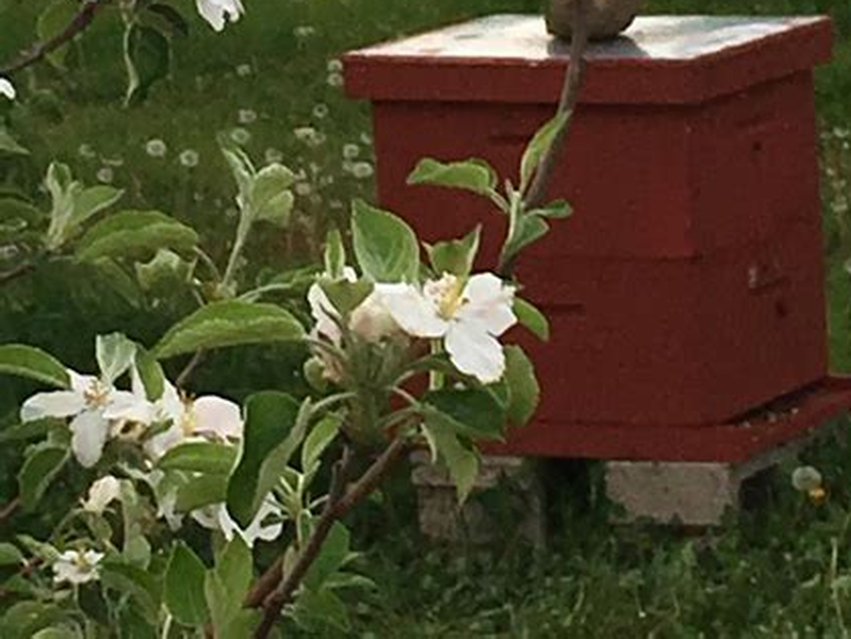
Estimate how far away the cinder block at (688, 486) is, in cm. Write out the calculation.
Opposite edges: (603, 468), (797, 450)
Real size ≈ 34.5 cm
Size in pixels = √((797 − 603)² + (468 − 450)²) = 195 px
Focal length ≈ 3370 px
Distance = focal length × real size / size in pixels = 3370 × 34.5 / 195 = 596.2 cm
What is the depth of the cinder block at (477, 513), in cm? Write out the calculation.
Opposite edges: (416, 504), (545, 504)
Real size ≈ 23.1 cm
Size in pixels = 545 − 416 = 129 px
Distance = focal length × real size / size in pixels = 3370 × 23.1 / 129 = 603.5 cm
